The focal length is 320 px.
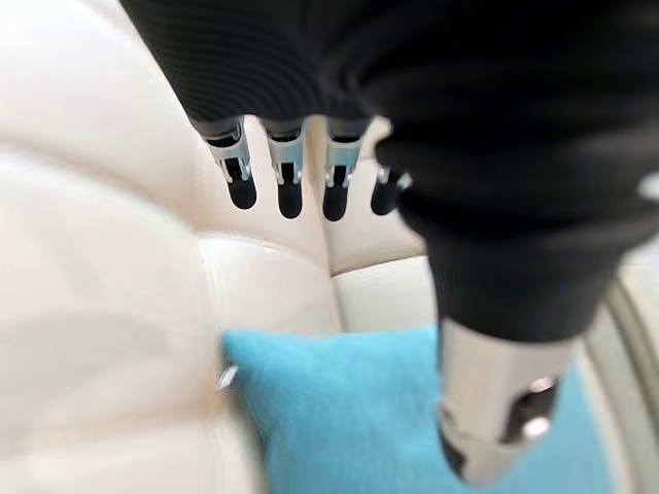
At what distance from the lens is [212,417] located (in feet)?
0.806

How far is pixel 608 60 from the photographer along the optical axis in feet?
0.128

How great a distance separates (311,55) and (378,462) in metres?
0.262

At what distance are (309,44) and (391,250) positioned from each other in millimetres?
504

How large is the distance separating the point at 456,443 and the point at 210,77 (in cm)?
10.7

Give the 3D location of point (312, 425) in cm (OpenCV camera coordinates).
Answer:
(-1.9, 12.7, 25.8)

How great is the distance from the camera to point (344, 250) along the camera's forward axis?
0.569 meters

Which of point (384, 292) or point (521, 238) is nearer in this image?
point (521, 238)

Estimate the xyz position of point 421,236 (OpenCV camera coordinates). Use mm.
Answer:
(17, -6, 66)

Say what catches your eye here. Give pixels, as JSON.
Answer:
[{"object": "cushion", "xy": [350, 411]}]

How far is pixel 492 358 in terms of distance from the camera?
6.5cm

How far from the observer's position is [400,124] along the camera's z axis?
0.061 metres

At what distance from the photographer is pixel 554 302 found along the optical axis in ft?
0.190

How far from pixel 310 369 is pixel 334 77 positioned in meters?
0.247

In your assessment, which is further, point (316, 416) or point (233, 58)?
point (316, 416)

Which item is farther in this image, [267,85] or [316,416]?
[316,416]

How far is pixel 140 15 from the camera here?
0.200 ft

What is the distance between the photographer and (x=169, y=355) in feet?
0.745
